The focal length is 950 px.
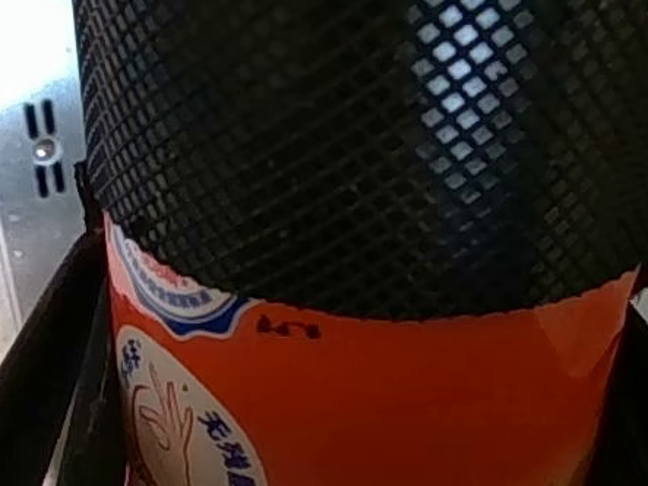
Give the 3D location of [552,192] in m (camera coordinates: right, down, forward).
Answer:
(0.017, -0.004, 0.074)

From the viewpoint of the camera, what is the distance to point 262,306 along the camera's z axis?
79mm

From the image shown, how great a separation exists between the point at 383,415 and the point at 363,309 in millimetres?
11

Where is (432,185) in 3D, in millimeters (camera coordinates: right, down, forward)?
(8, -4, 72)

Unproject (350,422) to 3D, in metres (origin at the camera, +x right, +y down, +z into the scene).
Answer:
(0.002, 0.016, 0.083)

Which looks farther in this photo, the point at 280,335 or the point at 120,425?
the point at 120,425

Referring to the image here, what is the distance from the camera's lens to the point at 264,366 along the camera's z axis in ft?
0.268

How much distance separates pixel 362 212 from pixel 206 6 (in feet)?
0.063

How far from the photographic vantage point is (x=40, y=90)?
0.424 meters

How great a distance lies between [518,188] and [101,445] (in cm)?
5.0

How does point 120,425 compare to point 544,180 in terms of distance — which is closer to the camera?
point 544,180

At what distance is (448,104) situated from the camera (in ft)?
0.227

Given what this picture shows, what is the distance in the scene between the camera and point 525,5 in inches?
2.63

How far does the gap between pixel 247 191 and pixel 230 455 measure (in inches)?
1.10

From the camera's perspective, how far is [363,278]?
0.075m

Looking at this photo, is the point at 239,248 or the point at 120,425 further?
the point at 120,425

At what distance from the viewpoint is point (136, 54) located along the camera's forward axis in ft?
0.245

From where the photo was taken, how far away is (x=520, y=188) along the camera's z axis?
7.3 centimetres

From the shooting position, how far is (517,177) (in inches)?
2.86

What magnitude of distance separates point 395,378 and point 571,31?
3.1 centimetres

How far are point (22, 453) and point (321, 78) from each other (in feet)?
0.165
